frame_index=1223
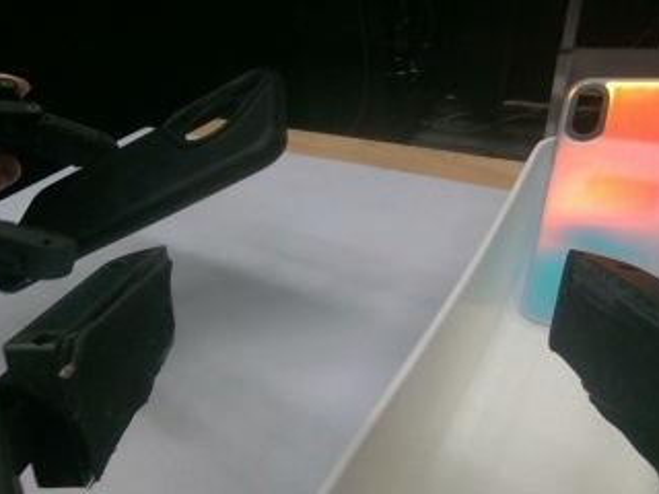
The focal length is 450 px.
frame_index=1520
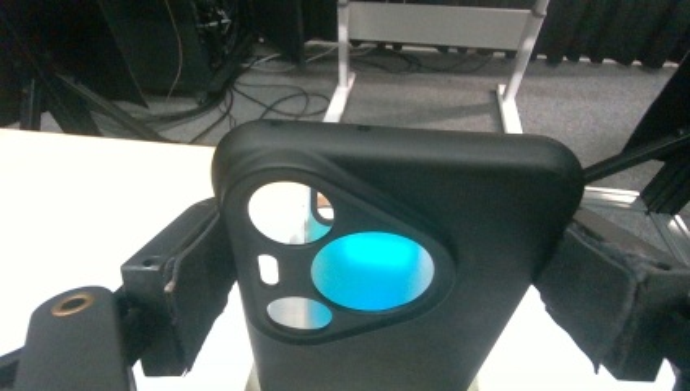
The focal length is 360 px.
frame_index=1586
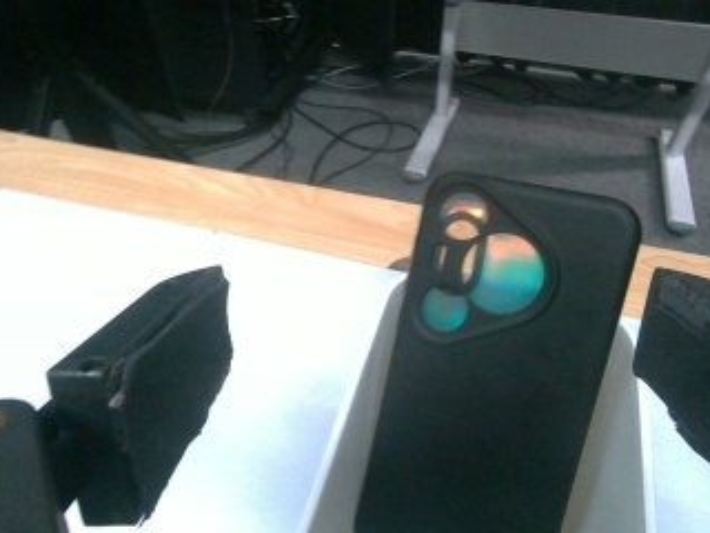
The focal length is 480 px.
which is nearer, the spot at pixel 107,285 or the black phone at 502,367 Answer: black phone at 502,367
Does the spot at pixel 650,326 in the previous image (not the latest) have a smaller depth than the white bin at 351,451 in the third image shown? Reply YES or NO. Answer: YES
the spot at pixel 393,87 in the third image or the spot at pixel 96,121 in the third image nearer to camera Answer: spot at pixel 96,121 in the third image
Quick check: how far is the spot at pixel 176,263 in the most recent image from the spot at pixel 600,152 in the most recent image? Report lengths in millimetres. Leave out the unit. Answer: 1559
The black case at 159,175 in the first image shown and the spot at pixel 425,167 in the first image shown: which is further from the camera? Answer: spot at pixel 425,167 in the first image shown
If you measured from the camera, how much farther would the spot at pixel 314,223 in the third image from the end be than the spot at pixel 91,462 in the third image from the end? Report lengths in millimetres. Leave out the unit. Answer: 338
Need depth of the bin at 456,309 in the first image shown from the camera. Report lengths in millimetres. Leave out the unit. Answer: 183
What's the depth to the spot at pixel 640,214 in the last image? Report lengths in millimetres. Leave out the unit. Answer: 1329
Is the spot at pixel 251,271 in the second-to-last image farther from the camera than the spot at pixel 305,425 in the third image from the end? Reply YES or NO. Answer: NO
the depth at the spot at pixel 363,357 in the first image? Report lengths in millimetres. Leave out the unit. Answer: 279
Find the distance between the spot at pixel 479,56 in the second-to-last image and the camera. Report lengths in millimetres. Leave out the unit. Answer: 1945
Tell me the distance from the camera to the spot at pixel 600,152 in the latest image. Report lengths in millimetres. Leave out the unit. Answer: 1535
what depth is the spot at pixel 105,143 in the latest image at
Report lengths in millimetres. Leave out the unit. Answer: 1509
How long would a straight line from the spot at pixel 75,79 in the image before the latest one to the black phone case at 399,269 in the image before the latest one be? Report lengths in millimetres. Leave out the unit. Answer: 1609
